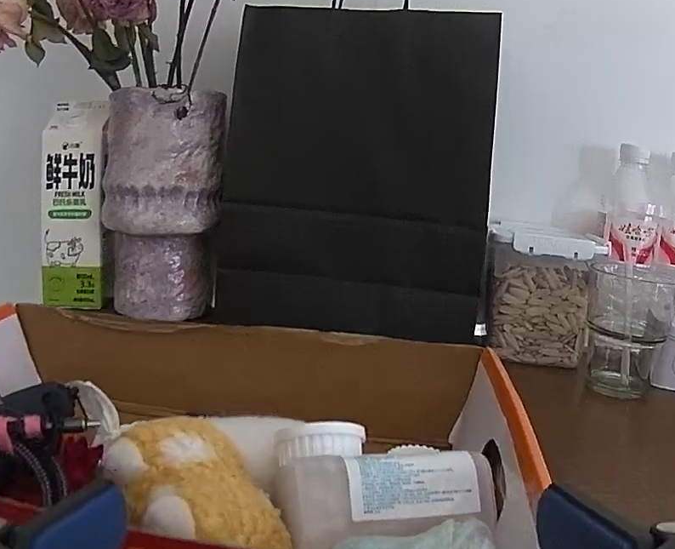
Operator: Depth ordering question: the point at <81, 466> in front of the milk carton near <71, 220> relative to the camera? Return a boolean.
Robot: true
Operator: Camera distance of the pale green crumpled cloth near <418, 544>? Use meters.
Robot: 0.192 m, roughly.
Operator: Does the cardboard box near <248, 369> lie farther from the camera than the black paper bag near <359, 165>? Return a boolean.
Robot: false
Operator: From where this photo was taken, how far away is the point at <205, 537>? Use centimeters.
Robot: 20.5 cm.
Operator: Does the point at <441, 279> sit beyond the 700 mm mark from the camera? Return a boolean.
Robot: false
